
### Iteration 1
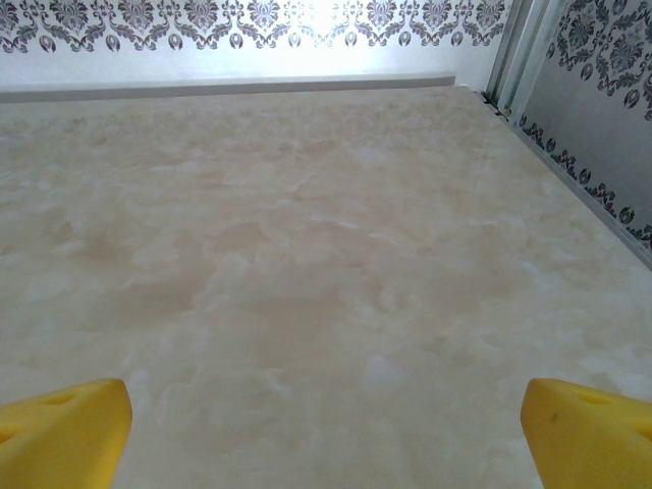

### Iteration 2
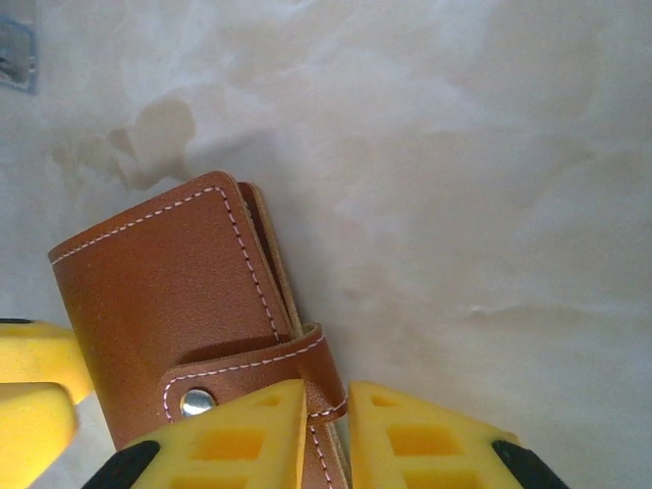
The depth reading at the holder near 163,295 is ten centimetres.
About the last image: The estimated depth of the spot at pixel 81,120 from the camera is fourteen centimetres.
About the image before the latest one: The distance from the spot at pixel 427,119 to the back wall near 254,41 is nineteen centimetres.
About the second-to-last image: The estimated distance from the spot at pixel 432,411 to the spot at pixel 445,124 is twenty-eight centimetres.
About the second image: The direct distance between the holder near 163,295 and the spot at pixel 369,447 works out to six centimetres.
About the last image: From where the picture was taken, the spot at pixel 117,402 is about eleven centimetres away.
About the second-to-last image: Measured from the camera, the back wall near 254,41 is forty-one centimetres away.
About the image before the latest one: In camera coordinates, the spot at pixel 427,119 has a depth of thirty-nine centimetres.
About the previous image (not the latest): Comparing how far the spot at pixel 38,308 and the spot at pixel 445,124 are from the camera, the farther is the spot at pixel 445,124.
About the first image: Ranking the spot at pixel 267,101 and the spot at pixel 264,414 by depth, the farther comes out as the spot at pixel 267,101.
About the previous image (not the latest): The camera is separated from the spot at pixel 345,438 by seventeen centimetres.
